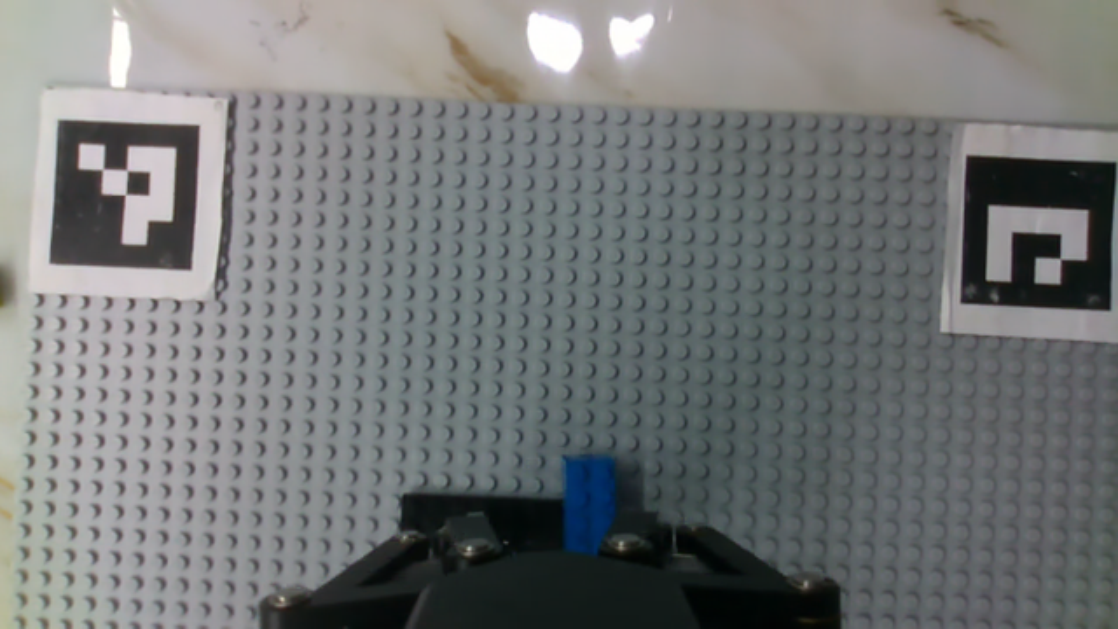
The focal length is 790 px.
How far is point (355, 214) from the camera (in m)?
0.274
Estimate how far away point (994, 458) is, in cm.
26.5
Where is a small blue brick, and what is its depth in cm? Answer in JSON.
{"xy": [587, 470], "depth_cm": 26.0}
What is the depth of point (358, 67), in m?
0.276
